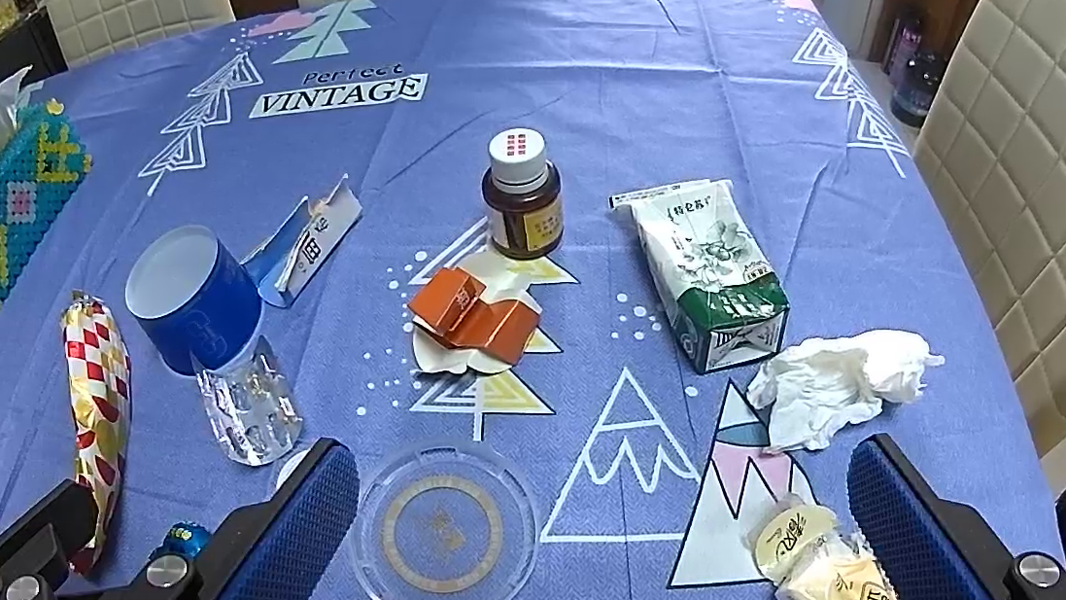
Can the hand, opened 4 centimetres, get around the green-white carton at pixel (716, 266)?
No
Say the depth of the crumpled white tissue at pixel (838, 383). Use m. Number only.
0.277
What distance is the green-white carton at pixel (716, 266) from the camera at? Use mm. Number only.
305
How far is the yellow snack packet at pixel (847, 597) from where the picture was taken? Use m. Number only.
0.207
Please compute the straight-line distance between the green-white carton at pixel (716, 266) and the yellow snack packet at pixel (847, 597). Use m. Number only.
0.174
